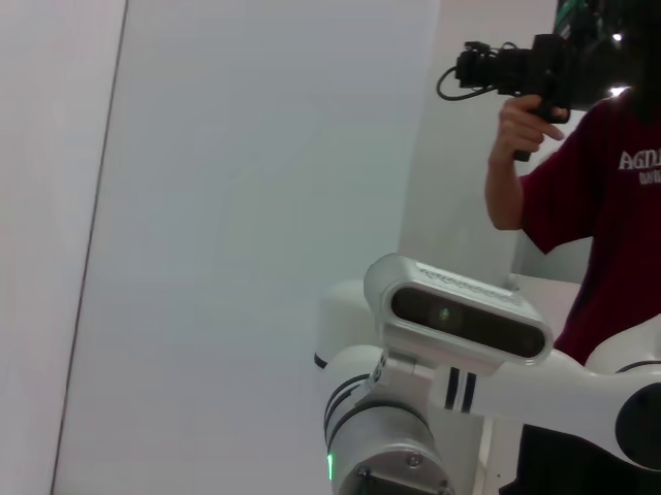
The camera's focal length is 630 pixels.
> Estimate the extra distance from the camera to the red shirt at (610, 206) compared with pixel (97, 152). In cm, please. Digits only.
22.3
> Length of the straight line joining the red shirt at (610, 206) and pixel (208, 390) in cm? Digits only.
68.0
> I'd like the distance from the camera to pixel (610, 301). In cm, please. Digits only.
95.0
